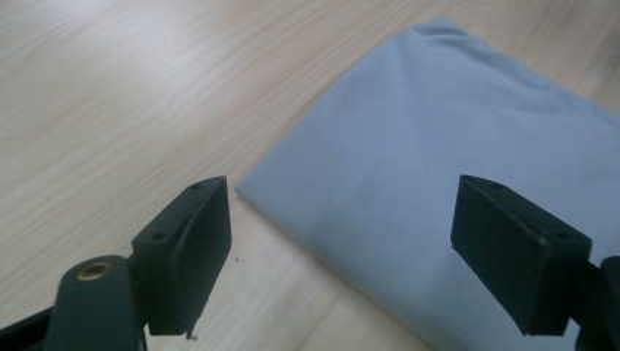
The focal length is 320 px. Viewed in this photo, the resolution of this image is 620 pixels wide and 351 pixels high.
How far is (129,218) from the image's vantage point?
0.184 meters

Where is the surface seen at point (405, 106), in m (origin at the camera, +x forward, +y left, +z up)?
(0.220, -0.066, 0.048)

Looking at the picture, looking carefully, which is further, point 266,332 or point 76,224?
point 76,224

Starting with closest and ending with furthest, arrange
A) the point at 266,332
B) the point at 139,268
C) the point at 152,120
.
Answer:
the point at 139,268 → the point at 266,332 → the point at 152,120

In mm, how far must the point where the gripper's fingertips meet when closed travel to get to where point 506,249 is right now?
54

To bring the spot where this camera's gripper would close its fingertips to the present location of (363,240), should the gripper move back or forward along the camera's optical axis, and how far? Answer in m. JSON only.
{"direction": "forward", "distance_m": 0.061}

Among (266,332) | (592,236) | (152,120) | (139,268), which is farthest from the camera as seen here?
(152,120)

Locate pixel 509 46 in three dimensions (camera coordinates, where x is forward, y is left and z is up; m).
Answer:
(0.258, -0.163, 0.106)

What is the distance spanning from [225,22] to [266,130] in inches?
4.84

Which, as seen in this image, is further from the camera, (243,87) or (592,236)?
(243,87)

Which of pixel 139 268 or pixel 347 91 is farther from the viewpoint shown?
pixel 347 91

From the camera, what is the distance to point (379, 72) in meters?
0.234

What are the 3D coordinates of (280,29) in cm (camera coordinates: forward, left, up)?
(26.7, 2.5, 12.3)

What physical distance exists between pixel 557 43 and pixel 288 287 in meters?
0.290

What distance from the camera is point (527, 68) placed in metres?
0.235

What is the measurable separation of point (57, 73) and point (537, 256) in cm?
31.2

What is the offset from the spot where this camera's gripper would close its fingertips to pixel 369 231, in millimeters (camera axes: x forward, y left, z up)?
(64, -23, -24)

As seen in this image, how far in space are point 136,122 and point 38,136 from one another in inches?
2.53

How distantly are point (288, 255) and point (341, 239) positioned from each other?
0.100 ft

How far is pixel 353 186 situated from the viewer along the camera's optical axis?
0.627ft

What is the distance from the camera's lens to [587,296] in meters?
0.062

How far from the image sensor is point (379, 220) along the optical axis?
7.13 inches

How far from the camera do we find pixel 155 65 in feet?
0.807

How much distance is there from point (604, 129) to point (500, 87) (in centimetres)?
7.0

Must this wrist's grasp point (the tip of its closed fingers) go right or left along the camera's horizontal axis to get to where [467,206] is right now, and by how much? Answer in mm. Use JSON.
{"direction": "right", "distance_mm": 36}

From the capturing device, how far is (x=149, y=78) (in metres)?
0.239

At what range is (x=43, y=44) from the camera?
0.841 feet
